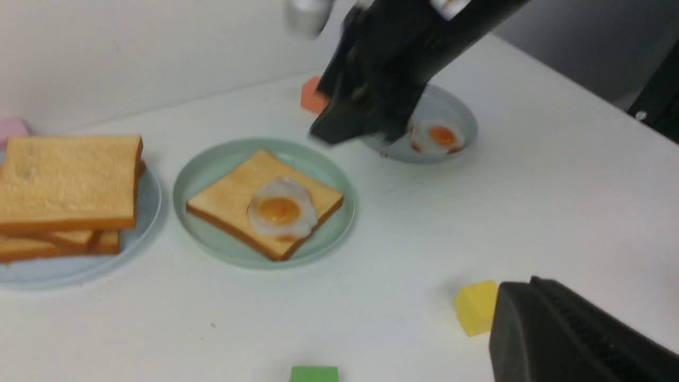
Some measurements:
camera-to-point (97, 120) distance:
0.568 meters
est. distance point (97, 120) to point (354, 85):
0.380 meters
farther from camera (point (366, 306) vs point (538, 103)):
point (538, 103)
